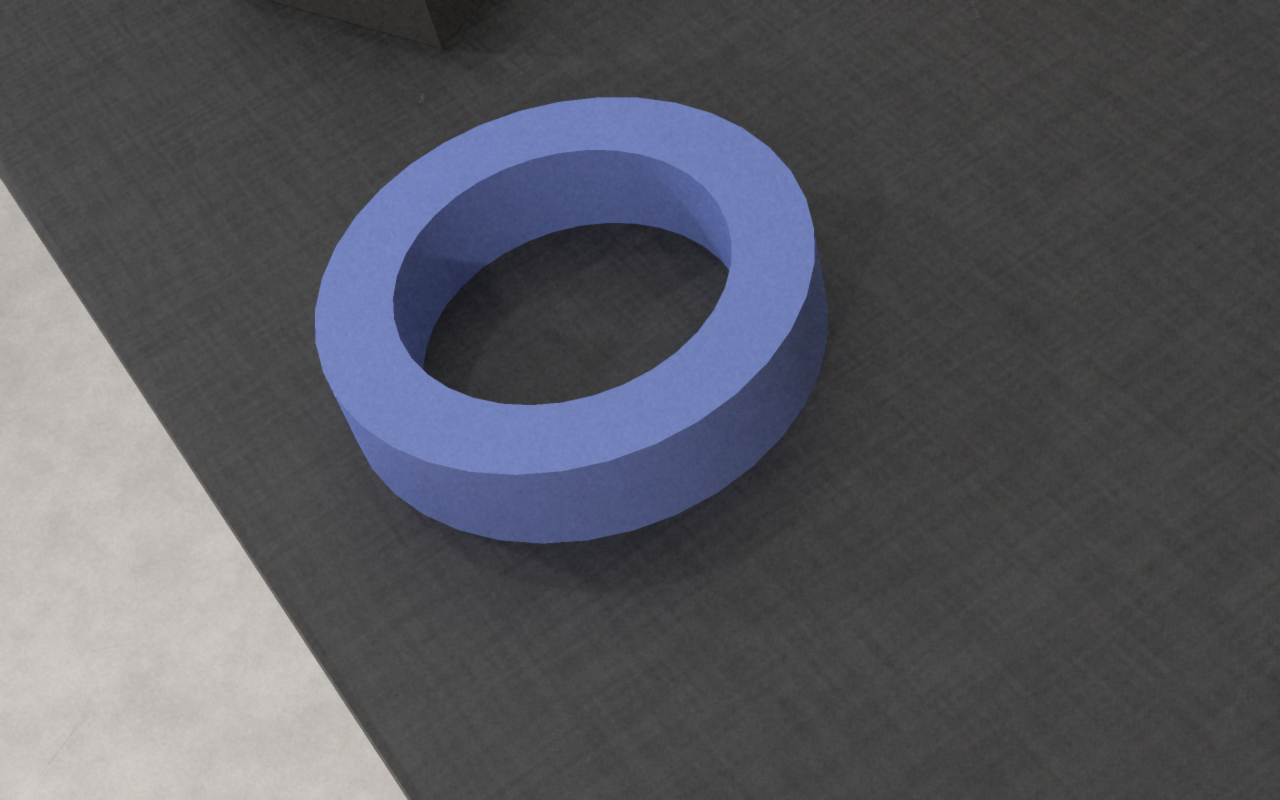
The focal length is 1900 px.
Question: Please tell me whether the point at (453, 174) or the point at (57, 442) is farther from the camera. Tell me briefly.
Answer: It's the point at (57, 442).

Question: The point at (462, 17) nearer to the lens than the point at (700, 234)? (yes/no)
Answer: No.

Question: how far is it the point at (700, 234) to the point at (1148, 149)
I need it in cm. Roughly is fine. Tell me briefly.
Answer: Somewhere around 11 cm.

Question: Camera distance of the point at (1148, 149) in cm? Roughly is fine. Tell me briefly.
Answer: 44 cm.

